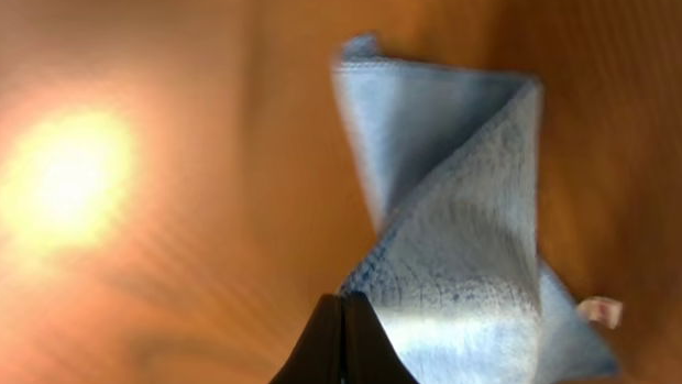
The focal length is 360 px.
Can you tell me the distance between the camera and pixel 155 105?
0.529 feet

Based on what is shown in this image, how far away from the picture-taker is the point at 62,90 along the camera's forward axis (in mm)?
153

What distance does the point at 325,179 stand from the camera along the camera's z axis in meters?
0.188

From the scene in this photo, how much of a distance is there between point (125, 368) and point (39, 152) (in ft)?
0.453

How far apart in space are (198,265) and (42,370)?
0.385ft

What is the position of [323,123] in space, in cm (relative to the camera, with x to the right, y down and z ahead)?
(-0.8, -3.4, 17.6)

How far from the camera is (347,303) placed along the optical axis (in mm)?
88

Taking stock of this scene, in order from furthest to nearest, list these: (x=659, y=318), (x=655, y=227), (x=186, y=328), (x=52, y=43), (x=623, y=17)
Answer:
(x=659, y=318) → (x=655, y=227) → (x=186, y=328) → (x=623, y=17) → (x=52, y=43)

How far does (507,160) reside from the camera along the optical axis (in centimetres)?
19.5

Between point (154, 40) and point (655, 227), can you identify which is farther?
point (655, 227)

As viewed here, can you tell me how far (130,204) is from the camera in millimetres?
177

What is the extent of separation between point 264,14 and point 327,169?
0.078m

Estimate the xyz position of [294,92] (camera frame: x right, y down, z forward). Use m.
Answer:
(-0.022, -0.047, 0.168)

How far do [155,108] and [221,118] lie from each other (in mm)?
29

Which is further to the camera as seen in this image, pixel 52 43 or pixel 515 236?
pixel 515 236

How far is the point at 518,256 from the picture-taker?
218 mm

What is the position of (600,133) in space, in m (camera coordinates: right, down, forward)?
(0.147, -0.033, 0.202)

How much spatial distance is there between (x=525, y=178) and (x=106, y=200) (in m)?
0.223

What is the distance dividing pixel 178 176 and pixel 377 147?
0.331ft

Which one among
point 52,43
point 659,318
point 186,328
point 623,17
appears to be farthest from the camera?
point 659,318

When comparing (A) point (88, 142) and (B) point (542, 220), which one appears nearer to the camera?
(A) point (88, 142)

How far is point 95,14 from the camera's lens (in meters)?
0.145

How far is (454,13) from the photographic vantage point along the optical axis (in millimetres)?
165
